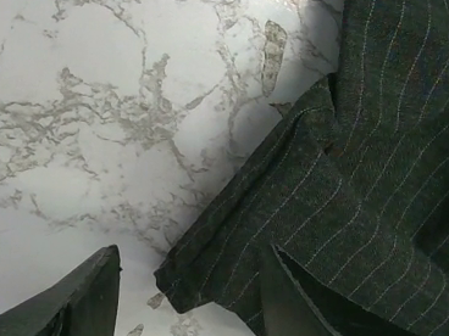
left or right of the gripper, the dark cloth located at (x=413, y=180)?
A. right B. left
A.
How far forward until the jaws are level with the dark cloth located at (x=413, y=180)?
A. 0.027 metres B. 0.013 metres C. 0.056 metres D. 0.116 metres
C.
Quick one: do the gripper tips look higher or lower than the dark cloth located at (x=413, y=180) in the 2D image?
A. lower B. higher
A.
